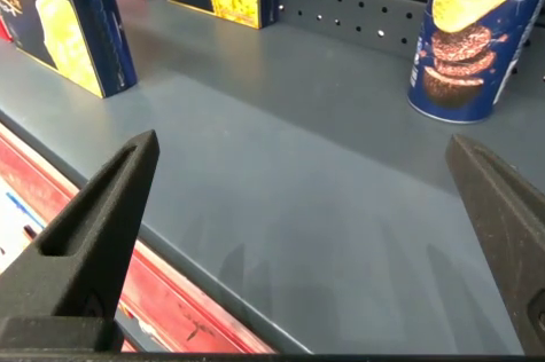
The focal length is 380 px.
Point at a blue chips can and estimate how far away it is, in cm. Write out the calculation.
Position in the image: (476, 29)
Edges: (424, 17), (525, 40)
Size in the image = √((525 - 424)² + (40 - 17)²) = 104 px
Actual size ≈ 7.2 cm
Depth = focal length · actual size / size in the image = 380 · 7.2 / 104 = 26.3 cm
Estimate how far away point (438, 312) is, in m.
0.176
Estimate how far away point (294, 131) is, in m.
0.286
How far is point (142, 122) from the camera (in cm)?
29.6
